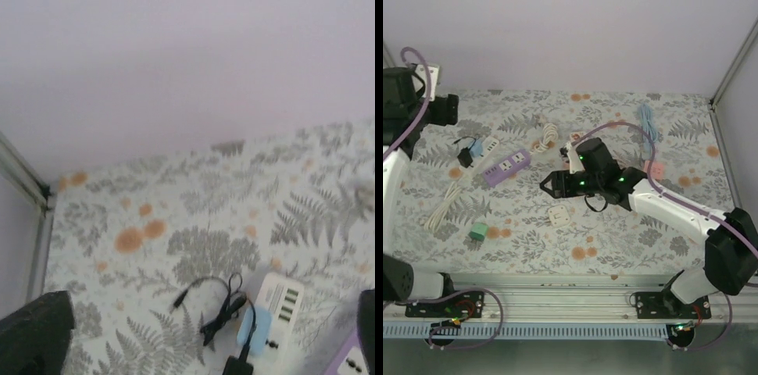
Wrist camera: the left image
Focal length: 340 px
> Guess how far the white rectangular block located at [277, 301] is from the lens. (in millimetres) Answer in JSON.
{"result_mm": 393}
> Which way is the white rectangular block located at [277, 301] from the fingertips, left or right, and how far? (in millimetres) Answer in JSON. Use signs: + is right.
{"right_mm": 77}
